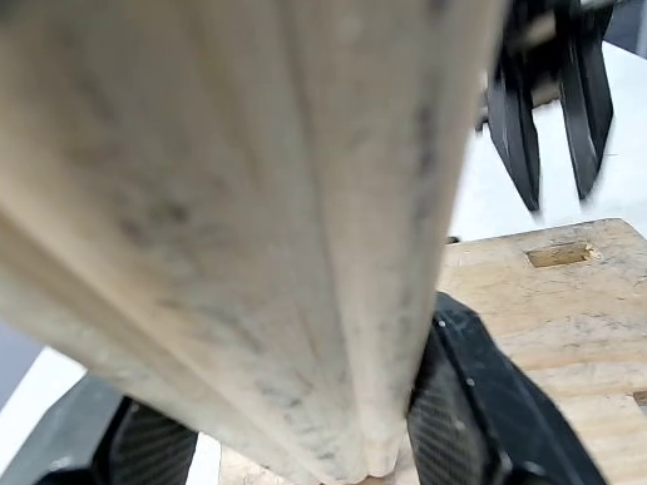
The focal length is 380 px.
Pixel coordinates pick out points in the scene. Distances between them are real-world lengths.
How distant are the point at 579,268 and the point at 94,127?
21.0 centimetres

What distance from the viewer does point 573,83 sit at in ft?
0.591

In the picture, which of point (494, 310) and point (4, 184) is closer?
point (4, 184)

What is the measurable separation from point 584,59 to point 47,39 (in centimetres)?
21.0

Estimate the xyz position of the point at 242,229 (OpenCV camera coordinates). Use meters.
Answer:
(-0.008, -0.001, 0.036)

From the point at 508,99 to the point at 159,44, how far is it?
0.631 ft

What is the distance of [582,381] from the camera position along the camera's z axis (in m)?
0.135

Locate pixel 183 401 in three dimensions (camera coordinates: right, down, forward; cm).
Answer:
(-2.2, 2.6, 5.8)

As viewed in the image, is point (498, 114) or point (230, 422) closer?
point (230, 422)

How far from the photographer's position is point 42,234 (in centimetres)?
3.6

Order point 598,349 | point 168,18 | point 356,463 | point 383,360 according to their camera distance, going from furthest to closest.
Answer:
point 598,349 → point 356,463 → point 383,360 → point 168,18

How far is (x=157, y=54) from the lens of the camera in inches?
1.08

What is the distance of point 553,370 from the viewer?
5.46 inches

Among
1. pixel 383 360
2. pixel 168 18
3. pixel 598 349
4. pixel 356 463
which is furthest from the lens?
pixel 598 349

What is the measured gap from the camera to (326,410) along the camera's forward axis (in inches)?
2.43

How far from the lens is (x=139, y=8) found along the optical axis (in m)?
0.026

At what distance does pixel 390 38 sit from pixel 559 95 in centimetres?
20.0

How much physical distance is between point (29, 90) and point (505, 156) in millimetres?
188

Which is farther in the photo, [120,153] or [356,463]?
[356,463]

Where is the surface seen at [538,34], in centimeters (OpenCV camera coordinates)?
(9.5, -9.1, 18.0)

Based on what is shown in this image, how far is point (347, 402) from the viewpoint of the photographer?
0.062 m

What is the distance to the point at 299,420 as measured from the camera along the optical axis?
0.063 m
